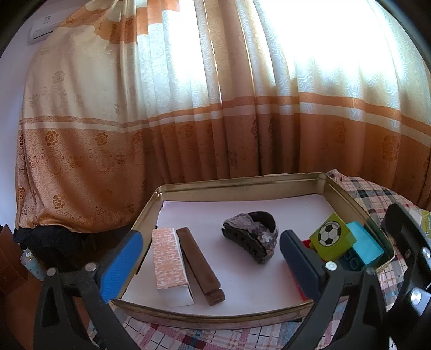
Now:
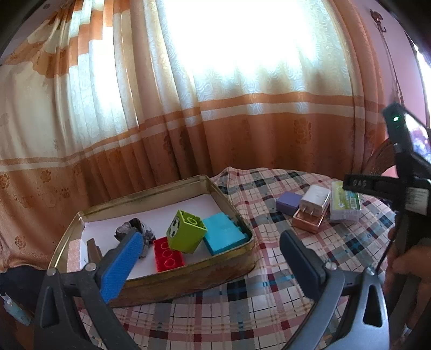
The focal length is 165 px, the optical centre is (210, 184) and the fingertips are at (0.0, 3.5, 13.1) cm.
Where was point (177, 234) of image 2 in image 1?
[338, 242]
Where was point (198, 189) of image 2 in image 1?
[311, 188]
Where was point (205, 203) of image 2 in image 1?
[321, 205]
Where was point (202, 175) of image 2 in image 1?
[322, 174]
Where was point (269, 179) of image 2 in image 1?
[369, 192]
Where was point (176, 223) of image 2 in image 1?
[332, 229]
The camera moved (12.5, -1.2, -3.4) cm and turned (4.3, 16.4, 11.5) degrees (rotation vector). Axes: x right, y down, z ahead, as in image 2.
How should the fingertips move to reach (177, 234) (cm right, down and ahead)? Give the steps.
In image 1: (338, 242)
Lens distortion: too large to triangulate
Estimated depth ≈ 17.0 cm
Right of the camera ≈ -3.5 cm
Down from the camera ≈ 5.4 cm
From the fingertips = (right, down, depth) - fingertips = (-3.5, 5.4, 17.0) - (0.0, 3.5, 13.1) = (-3.5, 1.9, 3.9) cm
Between the fingers? no
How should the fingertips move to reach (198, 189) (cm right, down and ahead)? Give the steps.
In image 1: (311, 188)
Lens distortion: too large to triangulate
Estimated depth ≈ 32.2 cm
Right of the camera ≈ -2.5 cm
Down from the camera ≈ 1.1 cm
From the fingertips = (right, down, depth) - fingertips = (-2.5, 1.1, 32.2) - (0.0, 3.5, 13.1) = (-2.5, -2.4, 19.1) cm
Between the fingers? no
